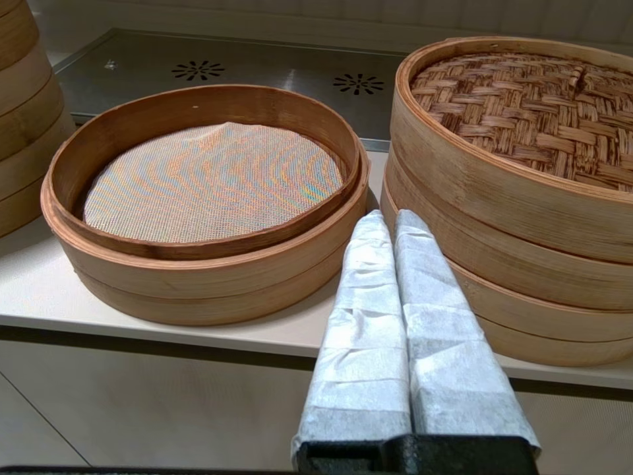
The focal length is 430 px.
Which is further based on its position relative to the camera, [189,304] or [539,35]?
[539,35]

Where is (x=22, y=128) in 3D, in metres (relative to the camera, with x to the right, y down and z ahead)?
(-0.271, -0.100, 0.413)

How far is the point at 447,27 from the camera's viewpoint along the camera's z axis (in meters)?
0.86

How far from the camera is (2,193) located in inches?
16.15

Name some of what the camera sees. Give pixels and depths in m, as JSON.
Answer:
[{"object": "shallow open steamer", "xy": [204, 198], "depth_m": 0.414}]

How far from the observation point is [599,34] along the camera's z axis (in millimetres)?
812

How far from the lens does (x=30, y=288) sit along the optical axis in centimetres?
37.6

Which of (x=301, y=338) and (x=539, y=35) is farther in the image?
(x=539, y=35)

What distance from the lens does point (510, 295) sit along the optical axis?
0.910 feet

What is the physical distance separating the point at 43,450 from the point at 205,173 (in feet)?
1.26

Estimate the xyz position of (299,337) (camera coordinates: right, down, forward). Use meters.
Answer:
(-0.013, 0.079, 0.337)

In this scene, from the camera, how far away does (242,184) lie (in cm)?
42.7

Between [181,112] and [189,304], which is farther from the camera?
[181,112]

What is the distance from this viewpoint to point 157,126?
48.5cm

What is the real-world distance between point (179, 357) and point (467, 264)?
238mm

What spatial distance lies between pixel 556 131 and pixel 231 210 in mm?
289

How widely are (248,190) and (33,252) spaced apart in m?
0.20

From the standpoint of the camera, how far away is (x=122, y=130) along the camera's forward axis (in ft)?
1.51
